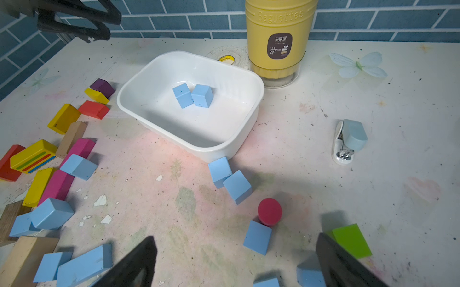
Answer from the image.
distance camera the blue block at (257, 234)
Give it in cm. No need to be exact.
Answer: 21 centimeters
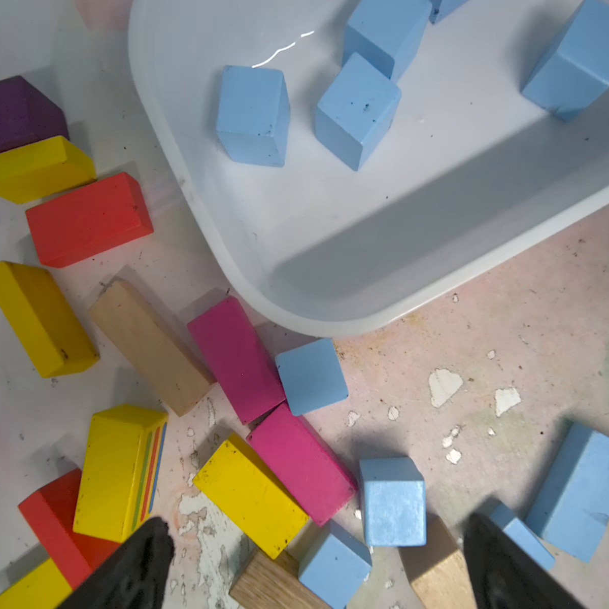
distance camera the white tub at (338, 248)
Give it in cm. No need to be exact.
Answer: 19 centimeters
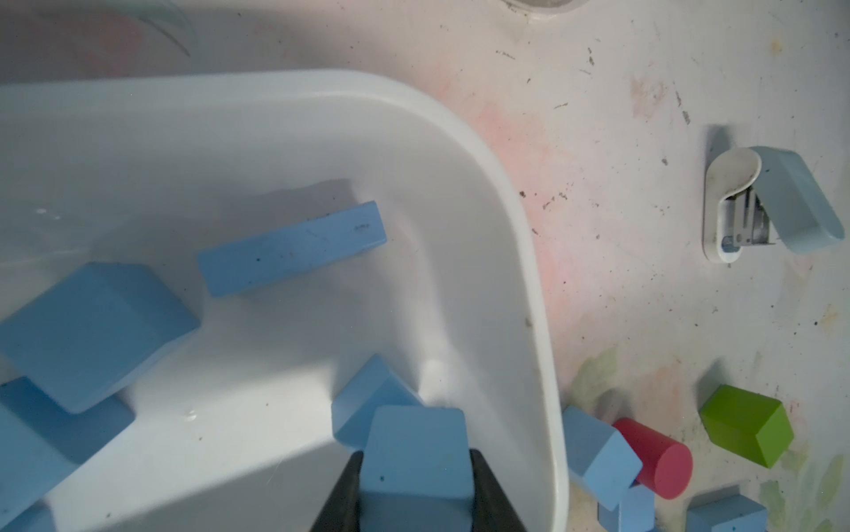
distance camera the red cylinder at (665, 457)
Give it in cm. No need to be exact.
Answer: 16 centimeters
